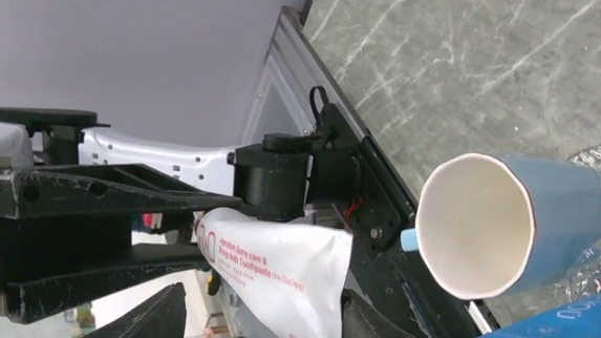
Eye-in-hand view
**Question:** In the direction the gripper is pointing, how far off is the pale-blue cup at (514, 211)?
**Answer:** 12.8 centimetres

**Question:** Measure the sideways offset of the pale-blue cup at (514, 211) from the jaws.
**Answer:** 16.6 centimetres right

